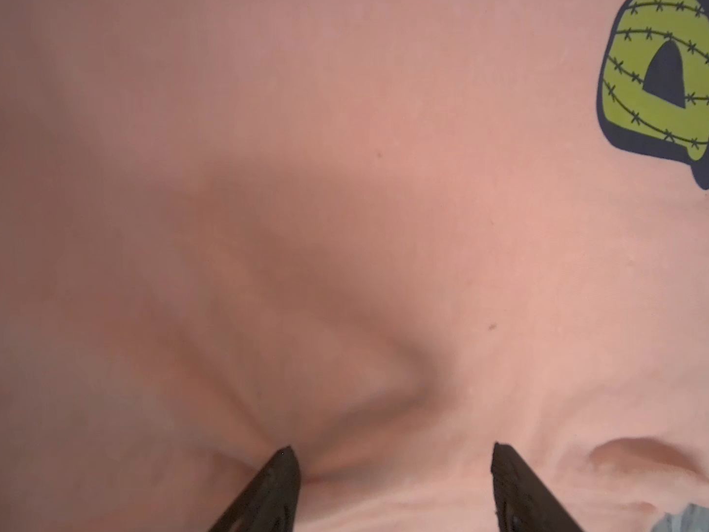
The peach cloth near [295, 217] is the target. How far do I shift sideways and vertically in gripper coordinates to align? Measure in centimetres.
2.7 centimetres left and 6.1 centimetres up.
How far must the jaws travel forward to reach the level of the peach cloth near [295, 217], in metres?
0.028 metres.
